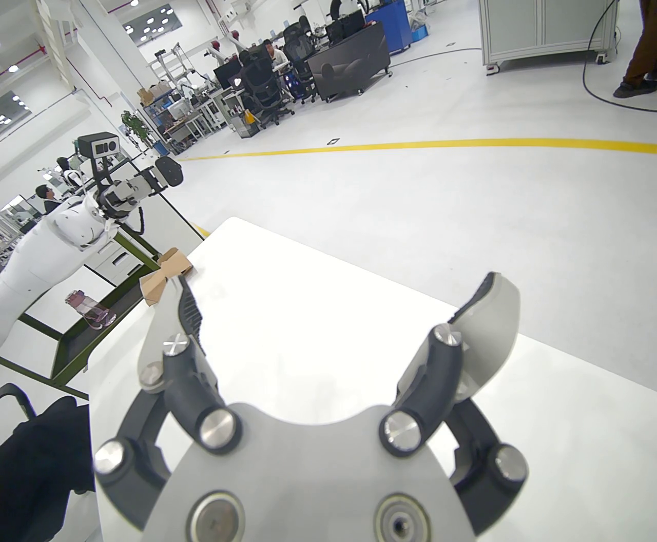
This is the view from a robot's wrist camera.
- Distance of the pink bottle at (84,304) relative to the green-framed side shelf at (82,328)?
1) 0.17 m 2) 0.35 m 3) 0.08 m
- 1
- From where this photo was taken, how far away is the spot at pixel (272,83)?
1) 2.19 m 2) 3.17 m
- 2
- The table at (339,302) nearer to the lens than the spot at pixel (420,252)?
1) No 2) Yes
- 2
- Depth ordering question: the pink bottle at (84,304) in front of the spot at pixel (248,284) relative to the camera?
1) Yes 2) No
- 2
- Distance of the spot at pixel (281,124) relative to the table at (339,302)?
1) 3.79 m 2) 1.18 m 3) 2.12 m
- 1
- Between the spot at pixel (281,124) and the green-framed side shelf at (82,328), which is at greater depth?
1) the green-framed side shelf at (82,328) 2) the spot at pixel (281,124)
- 2
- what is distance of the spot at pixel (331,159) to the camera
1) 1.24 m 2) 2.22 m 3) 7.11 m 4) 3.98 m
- 2
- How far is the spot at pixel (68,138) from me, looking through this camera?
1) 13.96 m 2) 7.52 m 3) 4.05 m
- 3
